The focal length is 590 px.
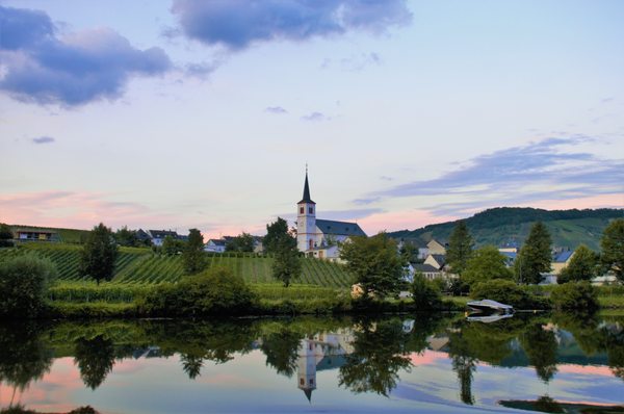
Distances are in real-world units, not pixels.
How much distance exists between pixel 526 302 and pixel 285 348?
1759 inches

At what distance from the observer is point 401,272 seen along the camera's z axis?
65.9 m

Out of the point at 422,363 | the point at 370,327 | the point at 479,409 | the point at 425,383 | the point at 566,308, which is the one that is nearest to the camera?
the point at 479,409

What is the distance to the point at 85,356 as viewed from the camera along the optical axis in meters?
28.7

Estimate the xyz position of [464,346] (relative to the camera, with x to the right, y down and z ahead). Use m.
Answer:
(8.71, 8.00, 33.56)

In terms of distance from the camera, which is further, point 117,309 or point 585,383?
point 117,309

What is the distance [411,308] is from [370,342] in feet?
95.5

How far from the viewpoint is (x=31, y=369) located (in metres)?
24.8

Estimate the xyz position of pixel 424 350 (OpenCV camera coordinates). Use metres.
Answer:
(6.15, 7.79, 31.97)

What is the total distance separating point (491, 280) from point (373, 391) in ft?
168

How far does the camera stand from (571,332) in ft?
137

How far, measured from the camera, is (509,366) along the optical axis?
26422 mm

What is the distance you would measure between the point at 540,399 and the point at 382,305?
41.8m

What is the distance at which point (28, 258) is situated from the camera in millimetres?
48062

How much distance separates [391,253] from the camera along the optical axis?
2509 inches

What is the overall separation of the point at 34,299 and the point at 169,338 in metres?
16.7

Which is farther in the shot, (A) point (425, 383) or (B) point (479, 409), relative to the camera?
(A) point (425, 383)

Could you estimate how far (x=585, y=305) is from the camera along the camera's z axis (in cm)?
6788

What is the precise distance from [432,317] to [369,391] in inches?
1447

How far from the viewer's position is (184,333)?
3950 centimetres

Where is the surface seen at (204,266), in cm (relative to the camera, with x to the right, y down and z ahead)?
(-1300, 722, 7088)

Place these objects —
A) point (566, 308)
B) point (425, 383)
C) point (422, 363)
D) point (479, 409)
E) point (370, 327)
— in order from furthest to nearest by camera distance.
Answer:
point (566, 308)
point (370, 327)
point (422, 363)
point (425, 383)
point (479, 409)

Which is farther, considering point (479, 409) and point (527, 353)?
point (527, 353)
